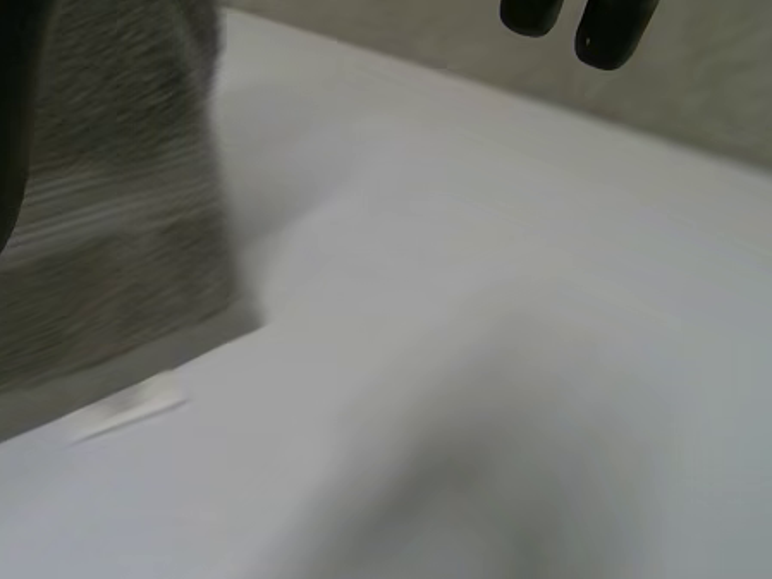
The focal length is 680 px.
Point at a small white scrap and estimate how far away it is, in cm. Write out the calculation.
Position in the image: (159, 394)
Edges: (74, 433), (178, 385)
Size in pixels = √((178 - 74)² + (433 - 385)²) = 115 px
Physical size ≈ 4.7 cm
Depth = focal length · physical size / size in pixels = 680 · 4.7 / 115 = 27.8 cm
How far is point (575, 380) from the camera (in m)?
0.323
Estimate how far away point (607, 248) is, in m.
0.438
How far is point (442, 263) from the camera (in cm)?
40.1
